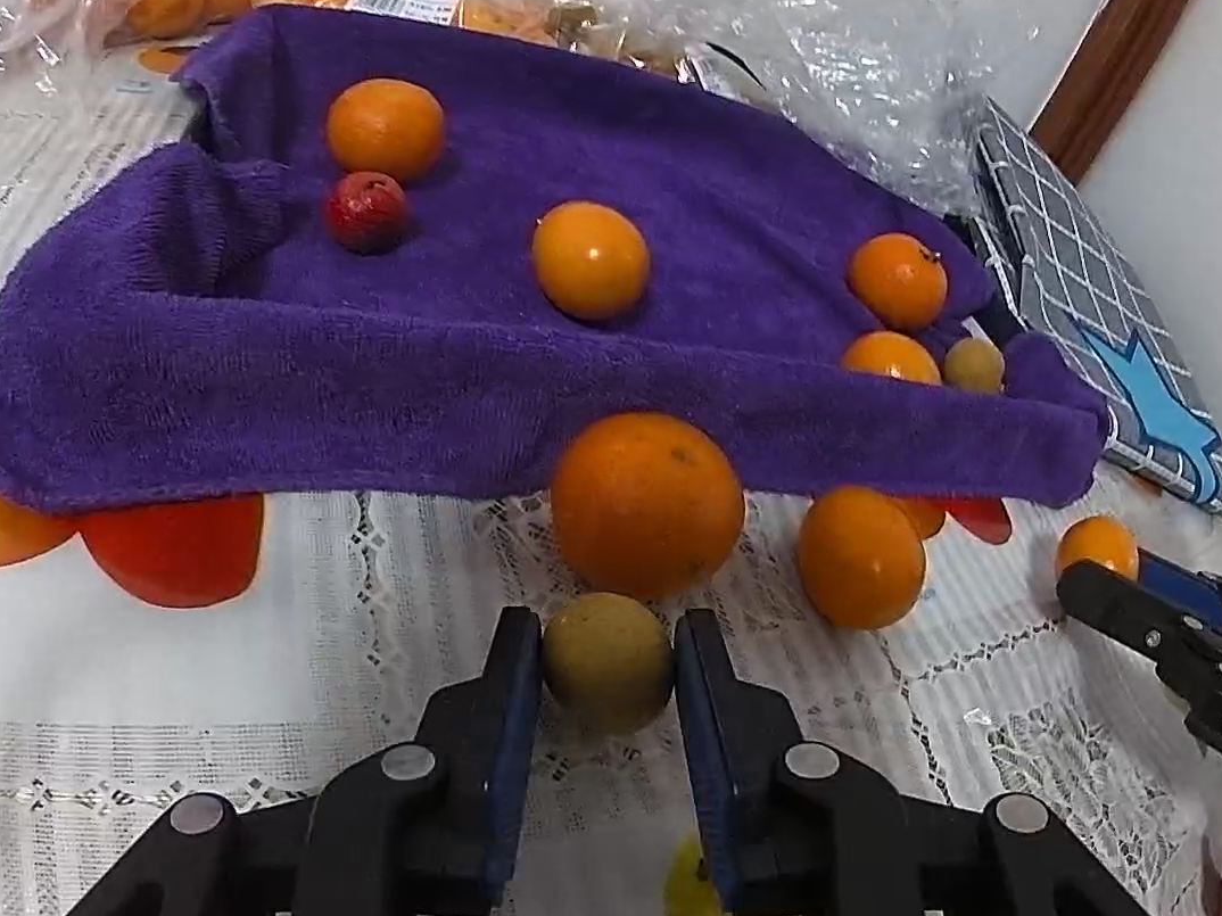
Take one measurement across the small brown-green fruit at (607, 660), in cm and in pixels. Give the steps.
Actual span ≈ 2.5 cm
Endpoints: (605, 592), (611, 735)
Span in pixels = sqrt((611 - 605)^2 + (735 - 592)^2) = 143 px
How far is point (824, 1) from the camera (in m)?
0.333
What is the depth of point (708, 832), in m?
0.078
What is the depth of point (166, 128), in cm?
20.4
